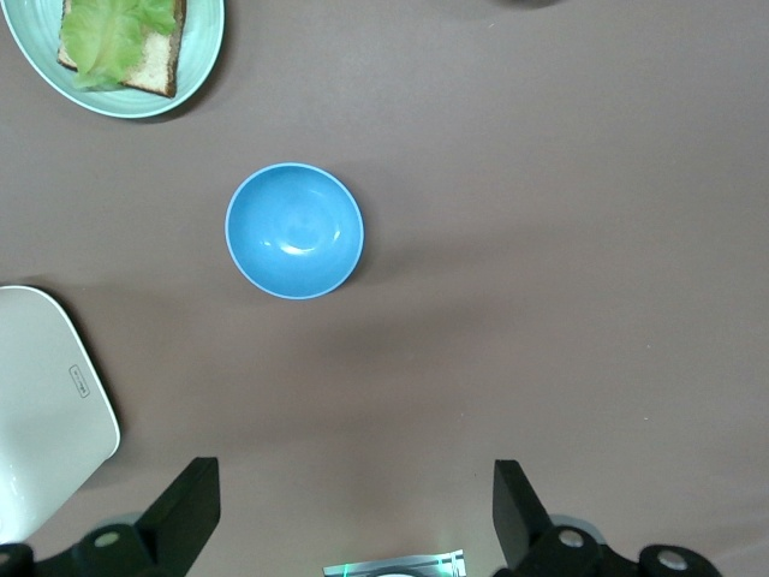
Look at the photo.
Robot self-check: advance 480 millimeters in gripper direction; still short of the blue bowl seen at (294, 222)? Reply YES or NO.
NO
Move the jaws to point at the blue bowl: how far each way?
88 millimeters to the left / 108 millimeters up
